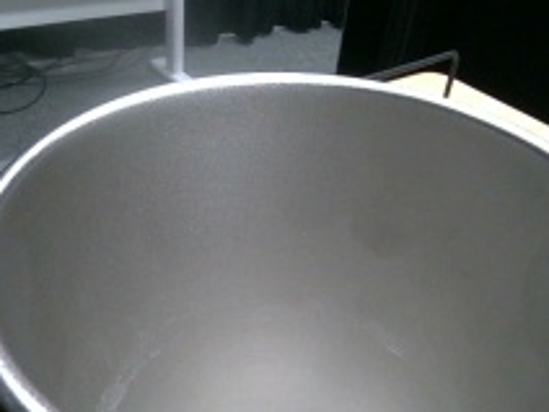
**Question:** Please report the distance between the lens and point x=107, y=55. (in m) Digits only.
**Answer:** 2.047

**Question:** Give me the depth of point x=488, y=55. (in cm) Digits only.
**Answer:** 137.2

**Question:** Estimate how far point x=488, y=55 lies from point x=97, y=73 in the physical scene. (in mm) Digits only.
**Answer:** 1247

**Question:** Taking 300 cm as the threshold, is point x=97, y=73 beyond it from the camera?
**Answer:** no

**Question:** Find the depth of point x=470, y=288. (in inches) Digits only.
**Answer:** 3.8

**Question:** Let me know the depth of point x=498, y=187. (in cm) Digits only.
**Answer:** 8.8

